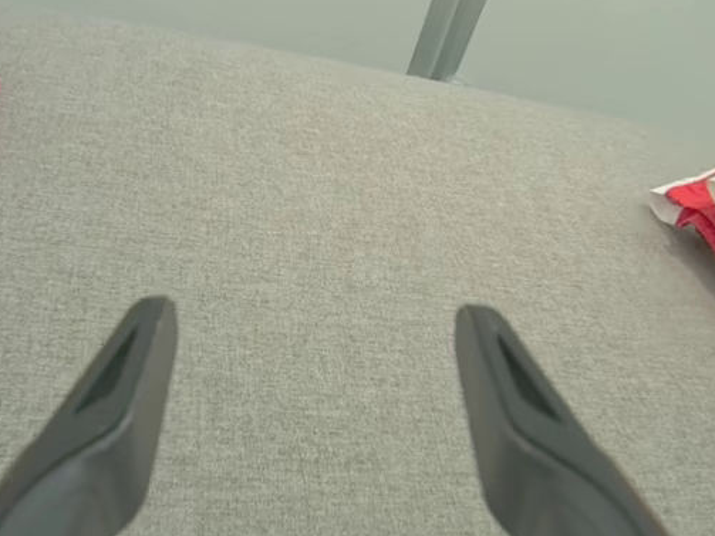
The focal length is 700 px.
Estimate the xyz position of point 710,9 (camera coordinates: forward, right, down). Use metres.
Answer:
(0.802, 0.387, -0.285)

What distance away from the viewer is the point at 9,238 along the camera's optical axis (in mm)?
233

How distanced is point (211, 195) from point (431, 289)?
9.8 centimetres

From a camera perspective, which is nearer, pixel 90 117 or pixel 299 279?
pixel 299 279

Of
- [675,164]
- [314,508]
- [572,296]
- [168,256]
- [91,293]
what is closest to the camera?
[314,508]

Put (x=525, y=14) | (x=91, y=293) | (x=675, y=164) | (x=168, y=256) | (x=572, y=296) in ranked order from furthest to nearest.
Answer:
(x=525, y=14) → (x=675, y=164) → (x=572, y=296) → (x=168, y=256) → (x=91, y=293)

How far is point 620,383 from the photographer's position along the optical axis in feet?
0.89

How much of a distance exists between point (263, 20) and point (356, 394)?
22.24 inches

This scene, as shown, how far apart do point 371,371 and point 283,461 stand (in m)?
0.05

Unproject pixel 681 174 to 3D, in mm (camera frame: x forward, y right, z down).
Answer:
(450, 200, -58)

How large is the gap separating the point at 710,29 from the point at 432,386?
75.1cm

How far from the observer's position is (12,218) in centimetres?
24.1

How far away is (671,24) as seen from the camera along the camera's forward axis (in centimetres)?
80.4

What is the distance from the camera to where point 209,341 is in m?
0.23

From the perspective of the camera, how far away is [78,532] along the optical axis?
0.07 metres

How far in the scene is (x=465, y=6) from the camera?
74.2 centimetres

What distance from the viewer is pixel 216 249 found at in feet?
0.85

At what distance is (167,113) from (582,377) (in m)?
0.22

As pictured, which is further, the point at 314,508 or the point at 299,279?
the point at 299,279

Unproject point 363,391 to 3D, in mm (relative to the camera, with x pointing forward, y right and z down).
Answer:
(231, 2, 41)

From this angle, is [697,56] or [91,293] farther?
[697,56]

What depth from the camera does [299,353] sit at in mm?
234

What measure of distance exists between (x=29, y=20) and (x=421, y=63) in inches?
18.77
